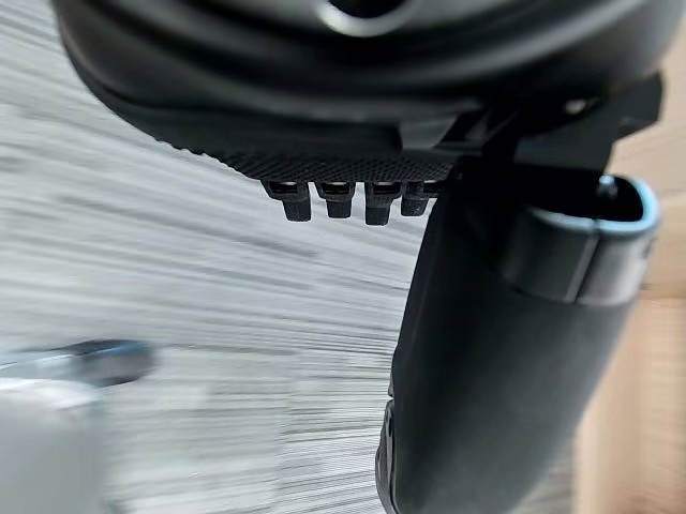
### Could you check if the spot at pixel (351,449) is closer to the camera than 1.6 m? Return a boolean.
True

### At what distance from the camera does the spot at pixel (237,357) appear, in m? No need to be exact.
Roughly 0.59 m

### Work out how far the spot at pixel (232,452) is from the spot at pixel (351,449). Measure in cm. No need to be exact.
Roughly 25 cm

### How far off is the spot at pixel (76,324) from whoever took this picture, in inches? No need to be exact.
Roughly 19 in

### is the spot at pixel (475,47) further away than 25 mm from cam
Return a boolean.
True

